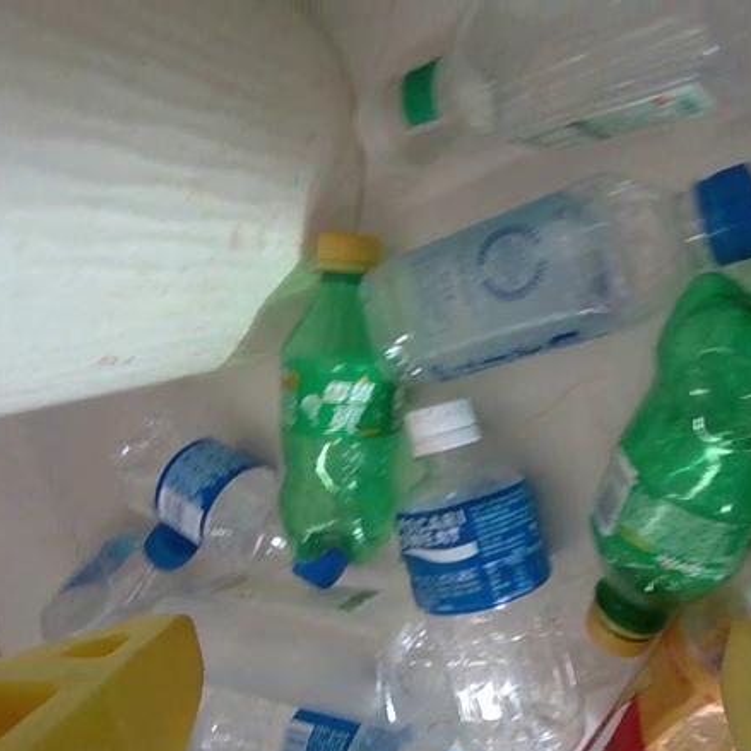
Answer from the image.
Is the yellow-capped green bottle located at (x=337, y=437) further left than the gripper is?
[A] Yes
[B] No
[A] Yes
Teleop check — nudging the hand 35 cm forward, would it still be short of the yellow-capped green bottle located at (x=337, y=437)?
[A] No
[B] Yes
[A] No
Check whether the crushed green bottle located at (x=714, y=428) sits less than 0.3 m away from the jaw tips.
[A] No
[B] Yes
[B] Yes
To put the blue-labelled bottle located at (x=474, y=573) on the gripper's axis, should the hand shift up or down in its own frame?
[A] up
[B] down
[B] down
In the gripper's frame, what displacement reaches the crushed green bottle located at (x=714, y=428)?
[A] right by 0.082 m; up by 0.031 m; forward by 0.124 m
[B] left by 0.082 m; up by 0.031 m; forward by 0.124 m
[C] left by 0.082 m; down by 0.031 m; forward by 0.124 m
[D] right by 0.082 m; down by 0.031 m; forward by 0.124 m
[D] right by 0.082 m; down by 0.031 m; forward by 0.124 m
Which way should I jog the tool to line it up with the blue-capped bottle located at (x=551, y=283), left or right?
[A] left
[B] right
[B] right
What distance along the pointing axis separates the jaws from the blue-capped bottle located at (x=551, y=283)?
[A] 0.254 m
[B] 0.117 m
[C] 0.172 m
[C] 0.172 m
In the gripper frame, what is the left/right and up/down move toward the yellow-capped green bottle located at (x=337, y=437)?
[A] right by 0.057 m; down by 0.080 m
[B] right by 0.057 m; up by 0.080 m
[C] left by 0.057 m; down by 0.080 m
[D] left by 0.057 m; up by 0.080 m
[C] left by 0.057 m; down by 0.080 m
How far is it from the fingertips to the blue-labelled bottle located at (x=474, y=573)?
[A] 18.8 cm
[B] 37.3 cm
[A] 18.8 cm
